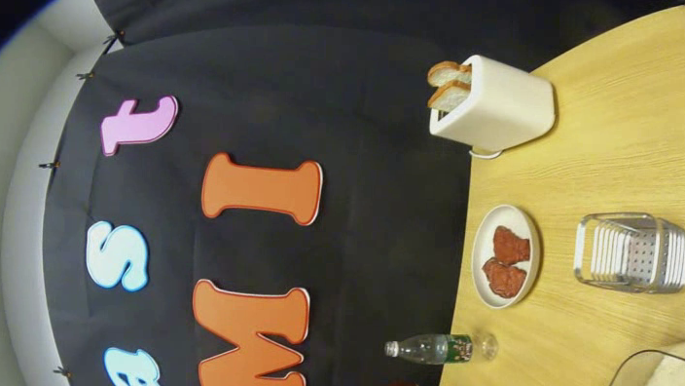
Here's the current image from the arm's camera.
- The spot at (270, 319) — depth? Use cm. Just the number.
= 68.5
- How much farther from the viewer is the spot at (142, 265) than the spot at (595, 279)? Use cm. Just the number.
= 38.3
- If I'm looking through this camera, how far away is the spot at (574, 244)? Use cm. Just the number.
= 37.0
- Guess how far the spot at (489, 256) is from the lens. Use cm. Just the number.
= 60.2
